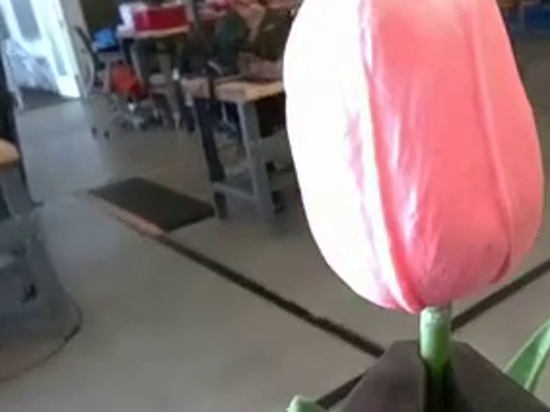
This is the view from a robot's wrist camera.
Compare the spot at pixel (171,306) with the spot at pixel (185,208): which one is closer to the camera?
the spot at pixel (171,306)
Looking at this photo, is the spot at pixel (59,290) farther from the camera than the spot at pixel (206,263)? Answer yes or no.
no
Check whether the distance from the camera to the spot at pixel (138,311) is below 380 cm. Answer yes or no.
yes
Hey, which is nearer the camera, the spot at pixel (234,100) or the spot at pixel (70,341)?
the spot at pixel (70,341)
